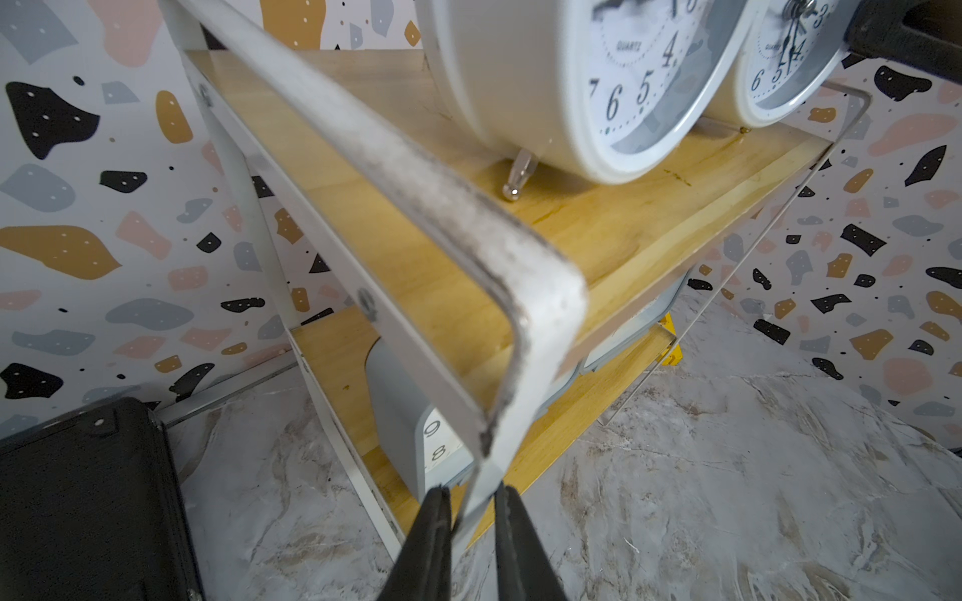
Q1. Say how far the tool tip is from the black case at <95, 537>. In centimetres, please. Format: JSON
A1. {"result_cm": 33.1}

